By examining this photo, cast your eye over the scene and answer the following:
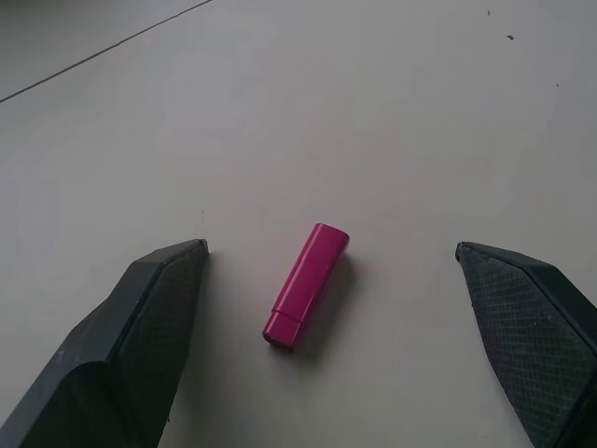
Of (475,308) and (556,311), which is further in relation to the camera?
(475,308)

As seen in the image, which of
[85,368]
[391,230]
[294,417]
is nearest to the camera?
[85,368]

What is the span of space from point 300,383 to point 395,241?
0.151 ft

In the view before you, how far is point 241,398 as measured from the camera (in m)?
0.08

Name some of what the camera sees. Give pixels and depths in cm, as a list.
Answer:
- cap (306, 285): 8.7 cm

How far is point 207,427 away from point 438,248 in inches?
2.93

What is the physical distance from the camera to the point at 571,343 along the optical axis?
6.0cm

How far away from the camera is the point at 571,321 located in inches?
2.38

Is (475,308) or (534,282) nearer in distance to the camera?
(534,282)

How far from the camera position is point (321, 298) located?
8.8 cm

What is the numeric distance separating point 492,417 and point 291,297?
0.178ft

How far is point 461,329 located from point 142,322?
0.08 meters

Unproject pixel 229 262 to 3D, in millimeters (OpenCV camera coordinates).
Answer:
(-19, 10, 100)

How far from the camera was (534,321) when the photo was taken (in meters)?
0.07

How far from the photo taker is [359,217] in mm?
107

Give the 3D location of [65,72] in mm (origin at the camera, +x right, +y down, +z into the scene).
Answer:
(-88, -58, 138)

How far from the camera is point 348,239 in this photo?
0.10m

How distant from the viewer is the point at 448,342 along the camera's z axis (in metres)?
0.09
